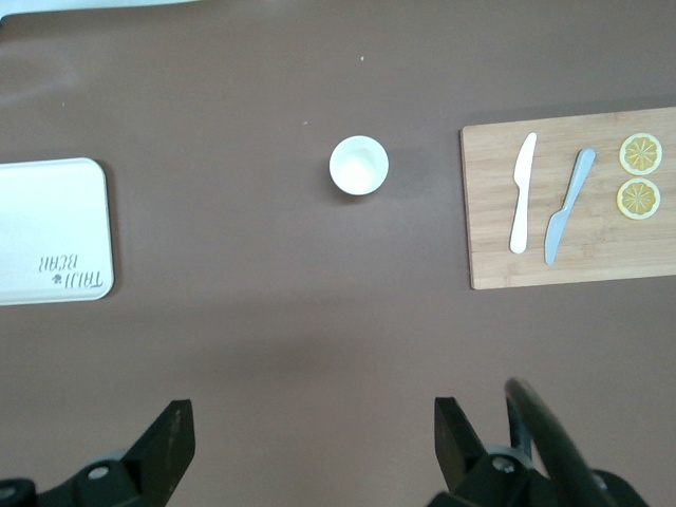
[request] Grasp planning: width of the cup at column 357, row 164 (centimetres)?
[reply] About 7.6 centimetres
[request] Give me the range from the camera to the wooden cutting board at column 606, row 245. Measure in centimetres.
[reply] About 58.4 centimetres
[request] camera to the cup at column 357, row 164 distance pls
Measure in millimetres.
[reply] About 551 millimetres
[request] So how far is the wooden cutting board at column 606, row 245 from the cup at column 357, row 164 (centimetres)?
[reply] About 37.9 centimetres
